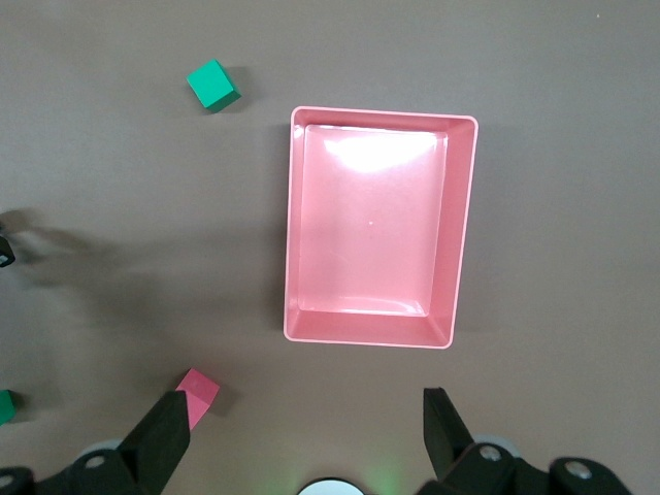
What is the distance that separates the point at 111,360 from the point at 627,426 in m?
0.921

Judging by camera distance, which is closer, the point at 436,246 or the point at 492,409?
the point at 436,246

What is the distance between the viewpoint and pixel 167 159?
2.033ft

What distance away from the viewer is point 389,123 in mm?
568

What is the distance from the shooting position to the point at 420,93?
0.594 m

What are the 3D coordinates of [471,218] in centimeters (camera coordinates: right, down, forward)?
(22.1, -4.9, 63.2)

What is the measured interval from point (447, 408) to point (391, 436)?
0.657 m

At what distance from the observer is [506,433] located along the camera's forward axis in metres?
0.712

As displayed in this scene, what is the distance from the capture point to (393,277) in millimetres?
653

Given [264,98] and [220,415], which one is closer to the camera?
[264,98]

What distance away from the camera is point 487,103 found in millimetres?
595

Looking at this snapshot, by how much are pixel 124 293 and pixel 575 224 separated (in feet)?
2.454

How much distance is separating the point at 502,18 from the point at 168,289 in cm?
66.3

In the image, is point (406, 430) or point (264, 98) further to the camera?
point (406, 430)

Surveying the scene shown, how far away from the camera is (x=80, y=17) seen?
579 millimetres

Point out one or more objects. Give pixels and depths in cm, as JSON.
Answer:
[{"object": "bin", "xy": [370, 225], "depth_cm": 63.6}]

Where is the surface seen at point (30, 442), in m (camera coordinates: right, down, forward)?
(-0.557, 0.358, 0.731)

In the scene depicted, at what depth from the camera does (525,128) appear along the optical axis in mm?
602
